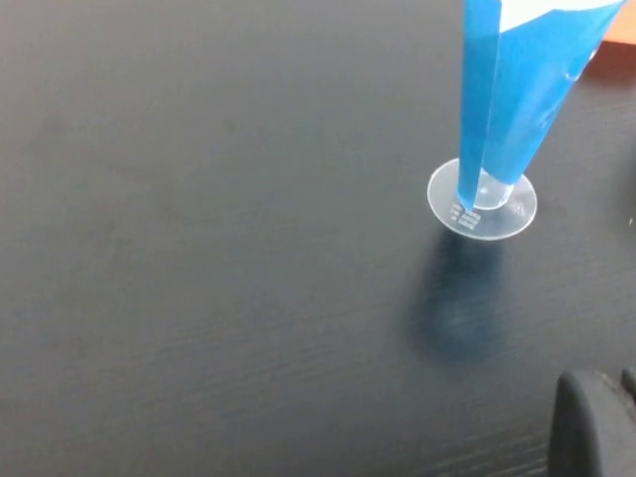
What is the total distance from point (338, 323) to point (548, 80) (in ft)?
0.42

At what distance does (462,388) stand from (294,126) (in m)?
0.17

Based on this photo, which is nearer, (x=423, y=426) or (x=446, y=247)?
(x=423, y=426)

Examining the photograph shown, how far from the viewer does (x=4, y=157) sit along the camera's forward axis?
0.37 metres

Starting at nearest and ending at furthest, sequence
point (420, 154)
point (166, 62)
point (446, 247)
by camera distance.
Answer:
1. point (446, 247)
2. point (420, 154)
3. point (166, 62)

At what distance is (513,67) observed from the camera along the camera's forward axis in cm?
26.0

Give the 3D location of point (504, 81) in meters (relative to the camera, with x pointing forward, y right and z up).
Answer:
(0.267, 0.069, 0.059)

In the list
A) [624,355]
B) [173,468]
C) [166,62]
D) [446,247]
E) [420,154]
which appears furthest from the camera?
[166,62]

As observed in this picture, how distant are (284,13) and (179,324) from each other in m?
0.23

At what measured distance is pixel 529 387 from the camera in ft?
0.94

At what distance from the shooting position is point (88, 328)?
30.5cm

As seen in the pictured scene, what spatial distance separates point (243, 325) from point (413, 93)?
0.574 ft

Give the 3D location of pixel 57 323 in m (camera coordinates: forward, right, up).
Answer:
(0.306, -0.108, -0.035)

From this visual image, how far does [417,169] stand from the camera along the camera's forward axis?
365 mm

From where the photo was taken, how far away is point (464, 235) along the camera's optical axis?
1.108 ft

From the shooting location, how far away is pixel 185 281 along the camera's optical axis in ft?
1.05

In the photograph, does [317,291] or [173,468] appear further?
[317,291]

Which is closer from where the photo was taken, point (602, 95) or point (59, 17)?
point (602, 95)

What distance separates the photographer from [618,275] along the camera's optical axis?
0.32 meters

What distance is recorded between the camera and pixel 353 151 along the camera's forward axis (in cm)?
37.3

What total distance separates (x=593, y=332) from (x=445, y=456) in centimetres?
8.8

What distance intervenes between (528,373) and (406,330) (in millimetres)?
52

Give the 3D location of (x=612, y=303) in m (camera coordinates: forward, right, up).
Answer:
(0.314, 0.129, -0.028)
